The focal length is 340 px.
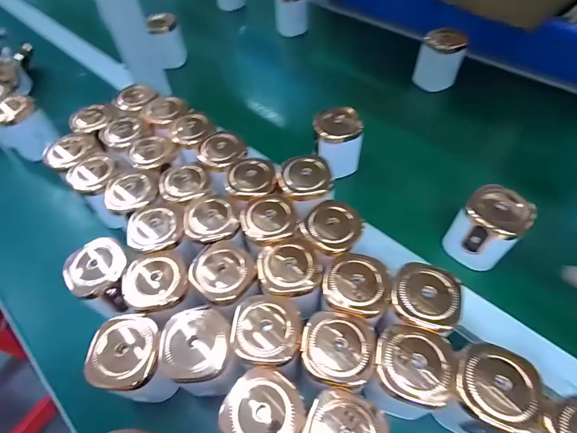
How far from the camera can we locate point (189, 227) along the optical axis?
13.17 inches

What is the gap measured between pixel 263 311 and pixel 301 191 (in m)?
0.124

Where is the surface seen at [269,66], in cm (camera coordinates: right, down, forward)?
(-4.5, -35.5, 80.9)

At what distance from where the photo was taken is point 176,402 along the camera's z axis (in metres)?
0.324

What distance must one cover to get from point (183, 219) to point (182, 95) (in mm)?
463

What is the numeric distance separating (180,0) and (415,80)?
1002 mm

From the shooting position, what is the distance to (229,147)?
1.305ft

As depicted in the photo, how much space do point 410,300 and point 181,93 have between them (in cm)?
61.9

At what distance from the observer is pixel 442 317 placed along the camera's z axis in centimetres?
27.1

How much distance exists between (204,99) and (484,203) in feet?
2.027

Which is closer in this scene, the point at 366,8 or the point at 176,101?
the point at 176,101

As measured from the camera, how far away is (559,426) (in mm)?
224

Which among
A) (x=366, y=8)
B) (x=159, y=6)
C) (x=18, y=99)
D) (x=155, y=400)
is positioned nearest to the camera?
(x=155, y=400)

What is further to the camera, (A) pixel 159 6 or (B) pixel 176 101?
(A) pixel 159 6

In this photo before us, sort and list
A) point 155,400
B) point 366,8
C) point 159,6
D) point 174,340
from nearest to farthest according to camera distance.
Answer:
1. point 174,340
2. point 155,400
3. point 366,8
4. point 159,6

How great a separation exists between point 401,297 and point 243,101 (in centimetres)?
67.2

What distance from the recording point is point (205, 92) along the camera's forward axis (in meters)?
0.748

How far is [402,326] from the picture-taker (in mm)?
272

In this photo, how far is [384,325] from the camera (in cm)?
27.7

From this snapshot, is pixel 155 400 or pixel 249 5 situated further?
pixel 249 5

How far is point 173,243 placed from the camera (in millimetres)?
328

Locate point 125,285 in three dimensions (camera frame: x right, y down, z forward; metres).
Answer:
(-0.143, 0.060, 0.297)

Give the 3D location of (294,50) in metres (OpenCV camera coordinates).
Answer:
(0.014, -0.392, 0.808)
